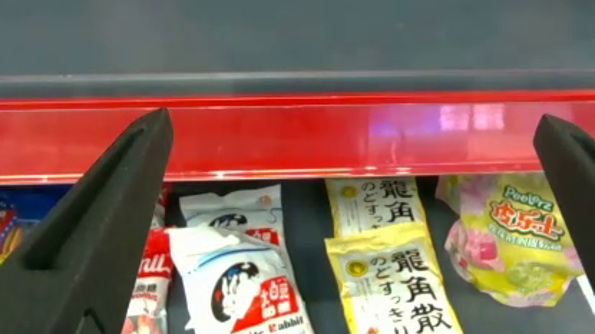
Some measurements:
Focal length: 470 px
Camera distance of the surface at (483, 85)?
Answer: 195mm.
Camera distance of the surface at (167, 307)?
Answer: 503mm.
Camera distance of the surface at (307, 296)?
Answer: 513mm.
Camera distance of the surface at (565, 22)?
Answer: 221mm.
